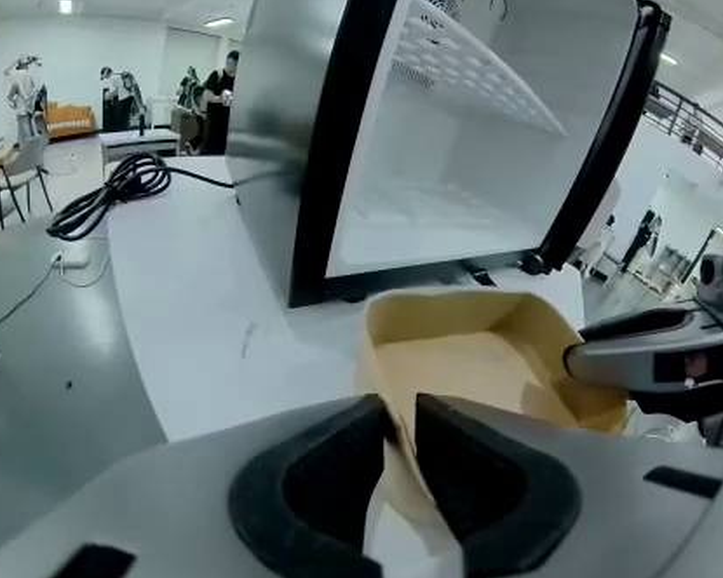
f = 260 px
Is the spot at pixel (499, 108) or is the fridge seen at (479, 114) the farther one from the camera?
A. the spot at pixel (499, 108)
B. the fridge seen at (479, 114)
B
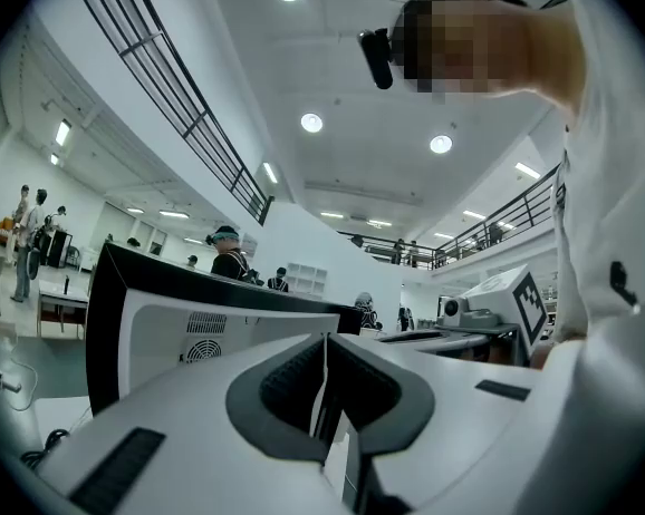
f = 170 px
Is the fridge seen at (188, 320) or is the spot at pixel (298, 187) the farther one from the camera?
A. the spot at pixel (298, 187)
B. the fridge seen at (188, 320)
A
